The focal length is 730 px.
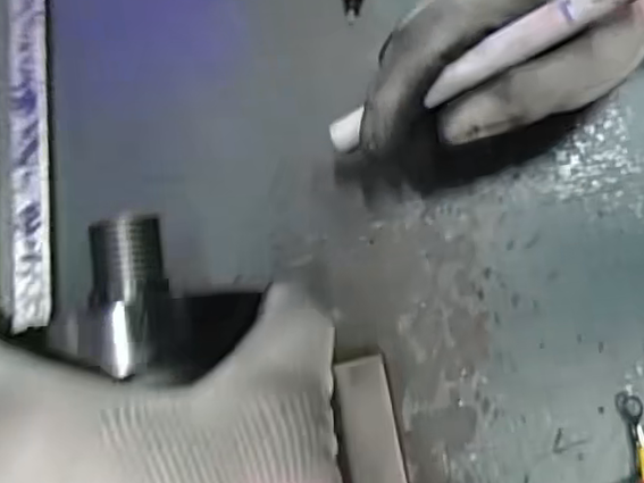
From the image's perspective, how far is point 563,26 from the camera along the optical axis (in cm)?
25.6

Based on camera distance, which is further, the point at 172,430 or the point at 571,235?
the point at 571,235

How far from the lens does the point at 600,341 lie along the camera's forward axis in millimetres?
321

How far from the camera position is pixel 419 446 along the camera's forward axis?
0.33m

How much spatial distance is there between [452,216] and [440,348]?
2.33 inches

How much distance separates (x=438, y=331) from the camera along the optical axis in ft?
1.08

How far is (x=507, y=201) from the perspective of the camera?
0.34 meters

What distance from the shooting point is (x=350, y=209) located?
344 mm

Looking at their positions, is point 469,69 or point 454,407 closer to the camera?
point 469,69

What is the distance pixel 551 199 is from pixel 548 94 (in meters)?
0.08

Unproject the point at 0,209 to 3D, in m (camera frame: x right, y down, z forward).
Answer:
(-0.143, -0.017, 0.359)

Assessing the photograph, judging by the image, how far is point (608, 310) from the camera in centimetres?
32.3

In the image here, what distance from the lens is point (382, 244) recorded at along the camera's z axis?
1.114ft

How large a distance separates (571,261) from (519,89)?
0.322 feet

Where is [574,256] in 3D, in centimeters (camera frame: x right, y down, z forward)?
(11.7, 0.7, 32.8)

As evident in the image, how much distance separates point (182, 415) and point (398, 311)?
0.17 meters

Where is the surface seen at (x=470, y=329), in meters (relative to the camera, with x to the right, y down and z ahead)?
(0.067, 0.038, 0.327)

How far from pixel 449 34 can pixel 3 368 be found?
17.6cm

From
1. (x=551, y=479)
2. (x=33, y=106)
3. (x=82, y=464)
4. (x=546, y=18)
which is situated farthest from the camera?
(x=33, y=106)

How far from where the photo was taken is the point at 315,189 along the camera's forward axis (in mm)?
348

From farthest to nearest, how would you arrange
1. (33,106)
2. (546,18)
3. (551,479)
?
(33,106) → (551,479) → (546,18)

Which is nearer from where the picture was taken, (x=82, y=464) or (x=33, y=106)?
(x=82, y=464)

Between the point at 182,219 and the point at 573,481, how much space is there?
20.8cm
